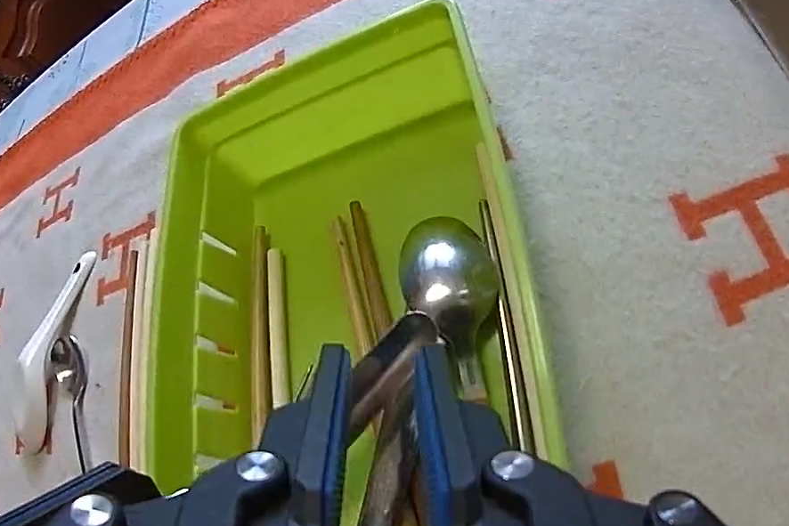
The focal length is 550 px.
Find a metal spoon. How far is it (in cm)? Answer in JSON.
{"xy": [445, 263], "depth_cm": 16.2}
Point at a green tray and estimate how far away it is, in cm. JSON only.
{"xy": [380, 117], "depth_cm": 20.7}
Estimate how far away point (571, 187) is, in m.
0.170
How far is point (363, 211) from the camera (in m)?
0.202
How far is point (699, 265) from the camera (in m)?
0.140
